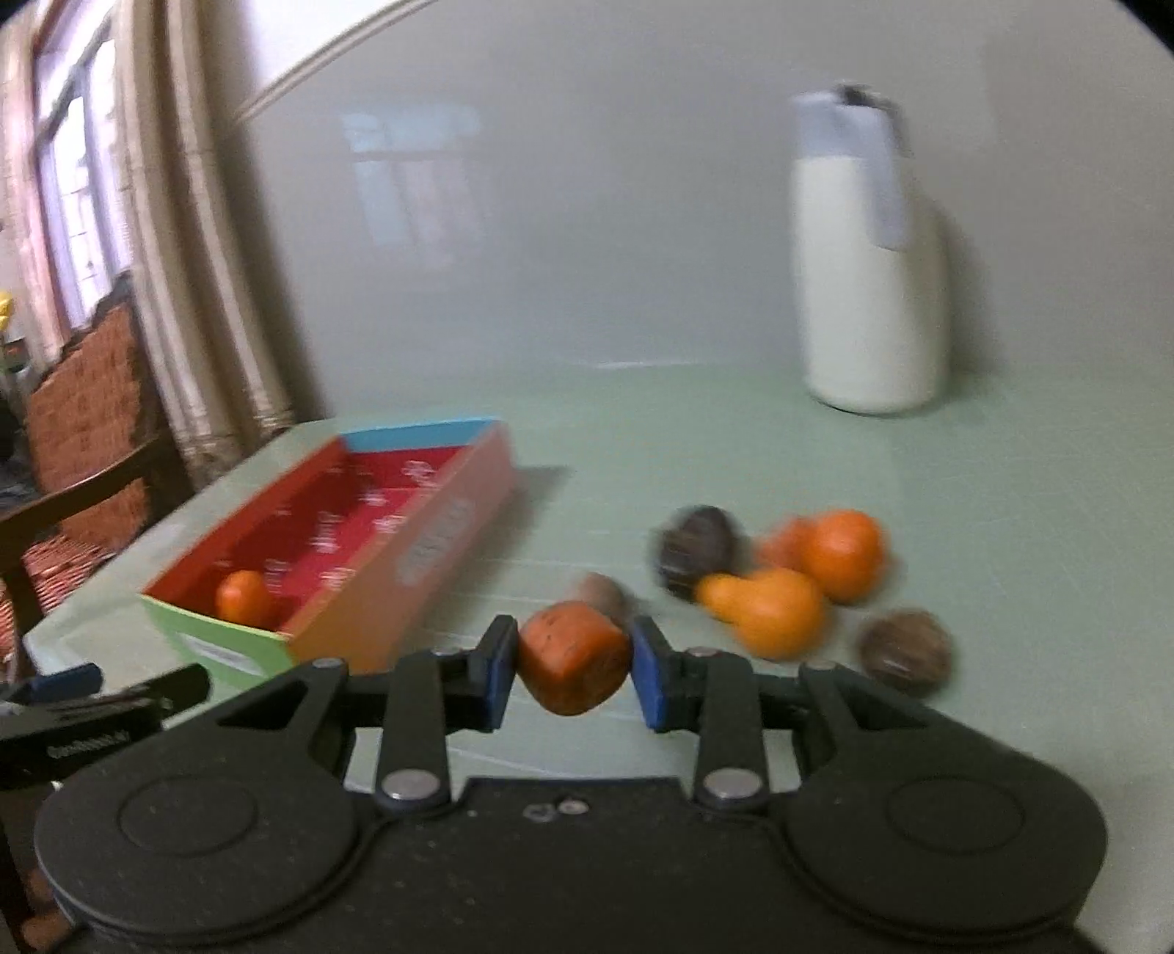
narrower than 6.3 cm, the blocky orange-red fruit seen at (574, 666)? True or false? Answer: true
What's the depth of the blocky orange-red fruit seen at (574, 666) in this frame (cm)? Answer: I'd say 12.2 cm.
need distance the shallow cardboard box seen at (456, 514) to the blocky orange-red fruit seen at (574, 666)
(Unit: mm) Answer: 225 mm
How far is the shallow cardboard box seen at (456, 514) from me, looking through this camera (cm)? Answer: Estimated at 33.2 cm.
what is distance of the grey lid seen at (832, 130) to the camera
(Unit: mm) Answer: Roughly 305 mm from the viewpoint.
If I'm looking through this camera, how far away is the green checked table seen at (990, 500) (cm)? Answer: 26.9 cm, roughly.
